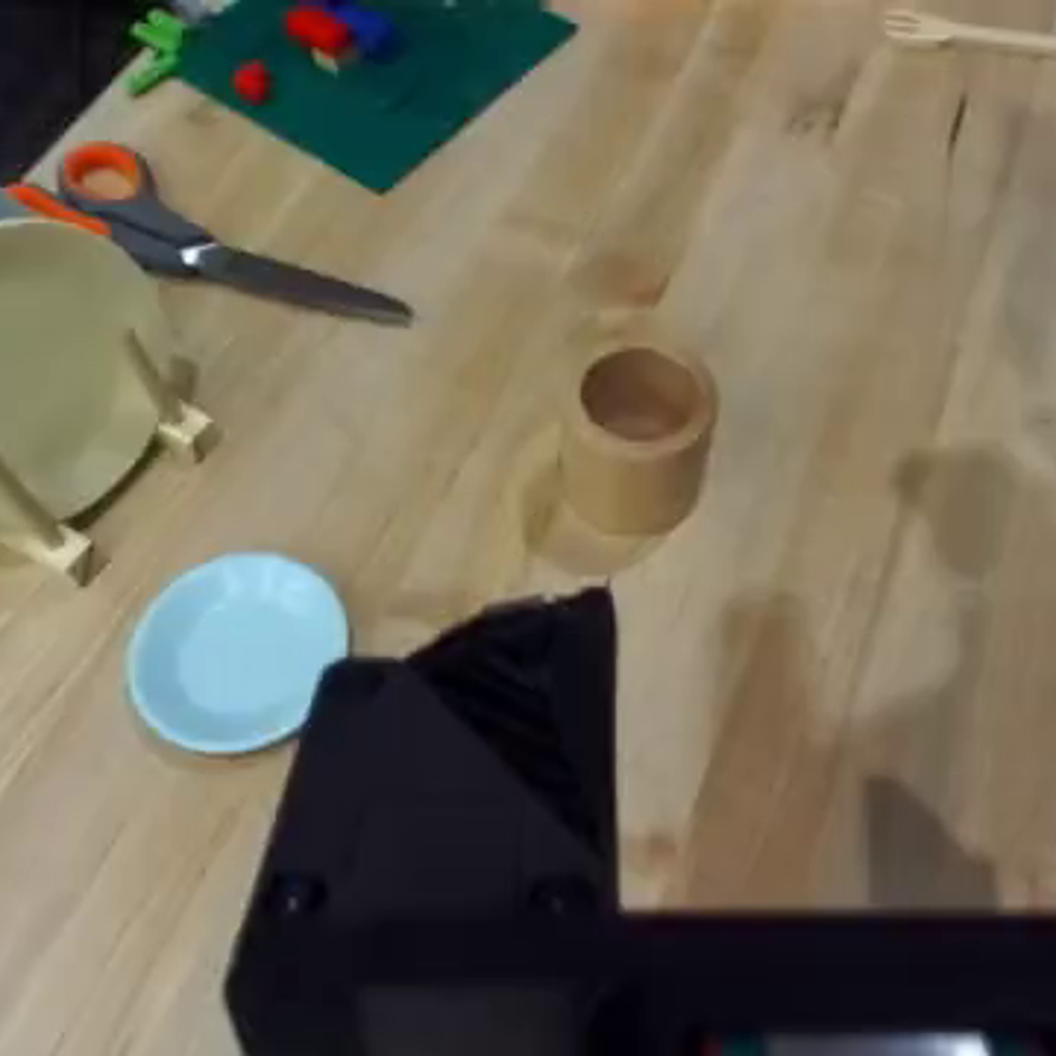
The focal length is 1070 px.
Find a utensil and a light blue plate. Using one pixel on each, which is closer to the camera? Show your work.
Utensil: pixel (168, 244), depth ≈ 48.8 cm
Light blue plate: pixel (239, 635), depth ≈ 40.1 cm
Depths: 40.1 < 48.8
Closer to the camera: light blue plate
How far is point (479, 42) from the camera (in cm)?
57.4
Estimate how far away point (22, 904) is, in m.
0.355
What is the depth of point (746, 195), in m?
0.528
